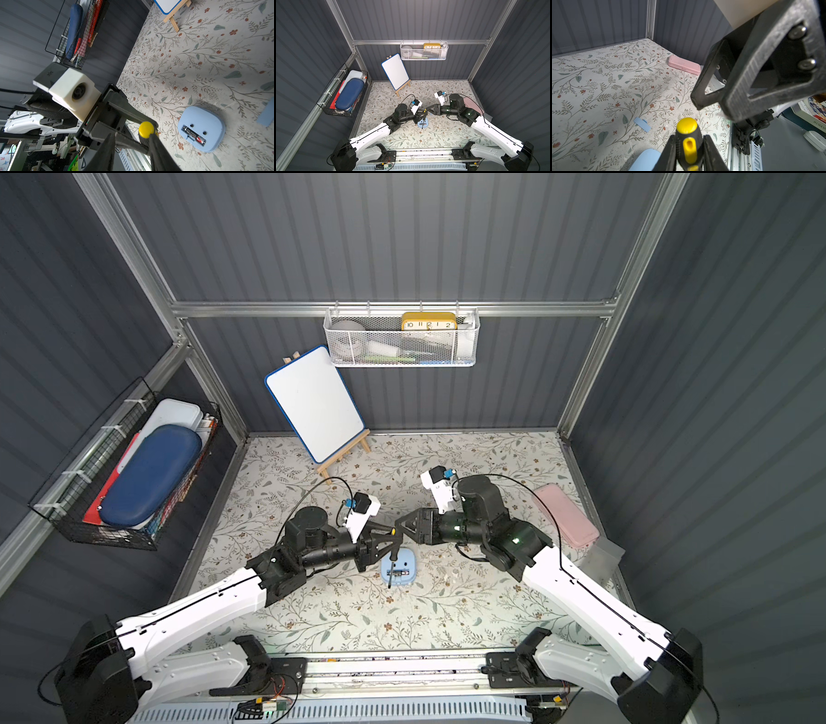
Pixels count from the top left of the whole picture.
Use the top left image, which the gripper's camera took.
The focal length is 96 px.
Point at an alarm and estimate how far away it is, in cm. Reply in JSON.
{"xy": [207, 118], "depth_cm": 23.7}
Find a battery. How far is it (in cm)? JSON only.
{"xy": [194, 135], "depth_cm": 24.9}
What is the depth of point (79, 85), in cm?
10.5
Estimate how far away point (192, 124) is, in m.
0.257
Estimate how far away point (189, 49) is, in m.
0.370
